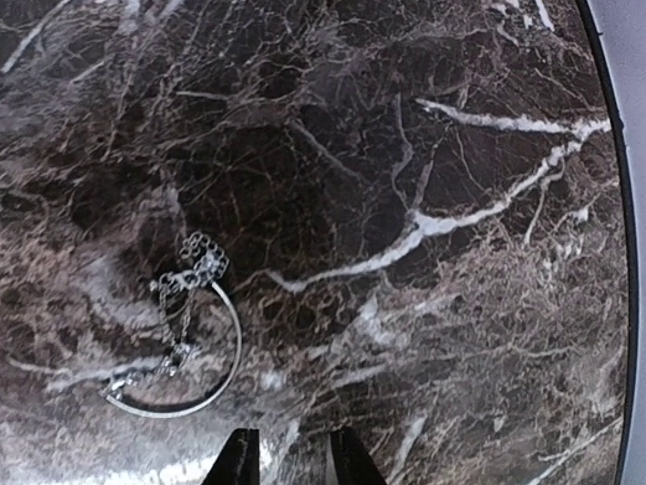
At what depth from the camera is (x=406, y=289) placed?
15.8cm

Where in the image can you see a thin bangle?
[238, 344]

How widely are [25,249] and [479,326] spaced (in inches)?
6.97

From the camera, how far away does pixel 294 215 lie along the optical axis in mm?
145

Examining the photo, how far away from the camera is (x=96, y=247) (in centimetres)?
12.8

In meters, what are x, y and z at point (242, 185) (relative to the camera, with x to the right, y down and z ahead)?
(-0.027, -0.019, 0.139)

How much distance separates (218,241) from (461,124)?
0.103 metres

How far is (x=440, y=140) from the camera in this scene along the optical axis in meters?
0.156

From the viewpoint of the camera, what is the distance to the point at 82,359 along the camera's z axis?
0.426ft

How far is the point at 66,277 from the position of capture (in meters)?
0.126

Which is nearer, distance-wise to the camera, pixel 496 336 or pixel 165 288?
pixel 165 288

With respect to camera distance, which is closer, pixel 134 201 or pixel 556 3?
pixel 134 201

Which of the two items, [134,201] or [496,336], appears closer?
[134,201]

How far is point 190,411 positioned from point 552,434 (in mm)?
182

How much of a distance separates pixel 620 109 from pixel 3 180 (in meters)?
0.287

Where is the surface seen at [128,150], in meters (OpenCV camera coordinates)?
(-0.064, -0.030, 0.129)

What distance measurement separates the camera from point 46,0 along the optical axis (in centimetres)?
11.4

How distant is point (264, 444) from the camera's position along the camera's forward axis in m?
0.149
